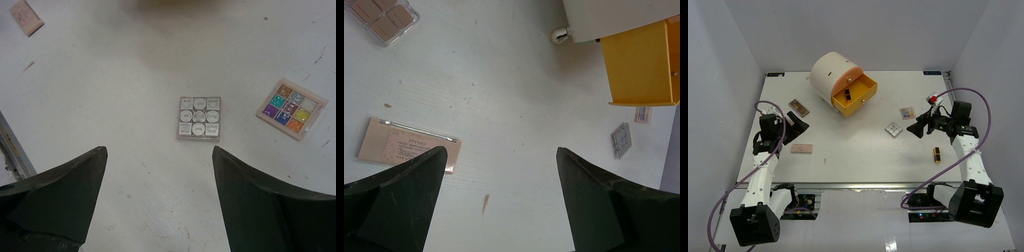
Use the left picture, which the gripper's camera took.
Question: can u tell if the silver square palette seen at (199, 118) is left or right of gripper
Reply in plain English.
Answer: Pretty sure it's right.

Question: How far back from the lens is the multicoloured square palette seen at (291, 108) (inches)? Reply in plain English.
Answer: Its depth is about 11.9 inches.

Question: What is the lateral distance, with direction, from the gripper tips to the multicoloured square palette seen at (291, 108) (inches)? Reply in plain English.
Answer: Estimate: 7.4 inches to the right.

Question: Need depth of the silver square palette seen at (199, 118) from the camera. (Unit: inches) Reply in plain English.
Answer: Close to 12.6 inches.

